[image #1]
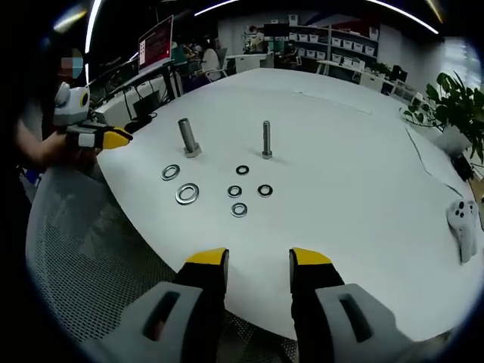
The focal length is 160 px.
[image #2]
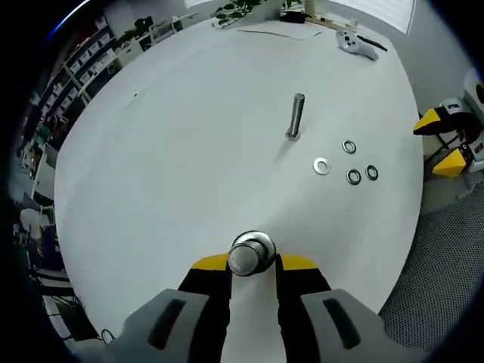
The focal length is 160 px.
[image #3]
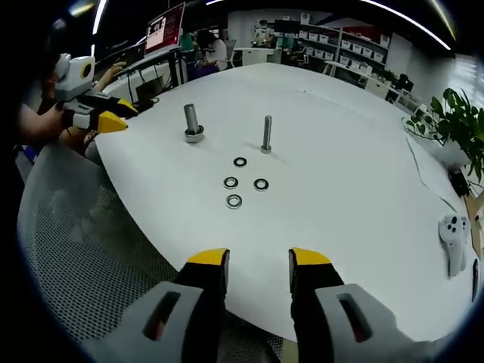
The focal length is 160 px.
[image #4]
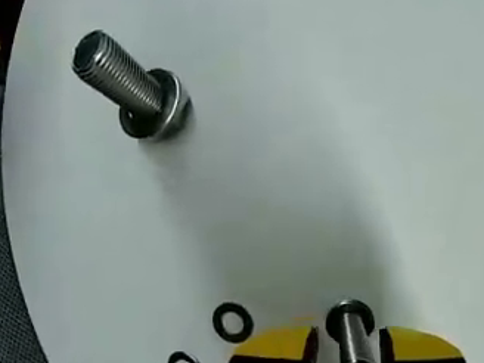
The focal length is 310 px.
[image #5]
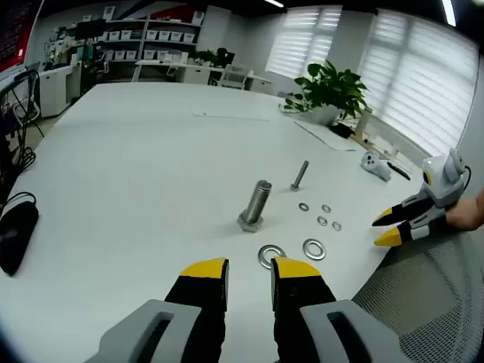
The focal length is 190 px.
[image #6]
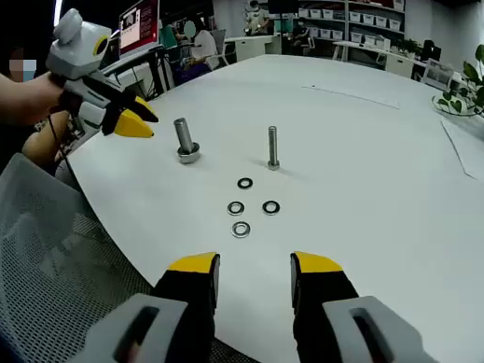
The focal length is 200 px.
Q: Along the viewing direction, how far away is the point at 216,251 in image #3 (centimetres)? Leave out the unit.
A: 9.6
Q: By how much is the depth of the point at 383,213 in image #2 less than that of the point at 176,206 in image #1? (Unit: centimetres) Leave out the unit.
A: 6.5
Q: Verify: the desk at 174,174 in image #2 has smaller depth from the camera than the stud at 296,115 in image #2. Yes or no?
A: no
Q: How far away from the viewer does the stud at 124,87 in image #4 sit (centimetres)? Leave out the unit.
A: 11.7
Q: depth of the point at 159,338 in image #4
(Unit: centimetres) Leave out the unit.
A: 14.4
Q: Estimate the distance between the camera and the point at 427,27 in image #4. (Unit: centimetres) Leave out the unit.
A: 13.3
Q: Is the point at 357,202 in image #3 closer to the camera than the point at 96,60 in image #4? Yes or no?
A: no
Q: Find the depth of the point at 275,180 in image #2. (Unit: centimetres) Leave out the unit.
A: 16.0
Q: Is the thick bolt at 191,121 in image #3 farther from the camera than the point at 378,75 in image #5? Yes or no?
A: no
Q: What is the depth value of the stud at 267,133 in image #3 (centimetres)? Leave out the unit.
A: 22.7
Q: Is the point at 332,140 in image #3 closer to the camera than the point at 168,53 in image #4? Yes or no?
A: no
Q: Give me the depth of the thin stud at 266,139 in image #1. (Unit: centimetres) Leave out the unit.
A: 23.0
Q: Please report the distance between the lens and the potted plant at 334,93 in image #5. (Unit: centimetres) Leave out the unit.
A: 81.7
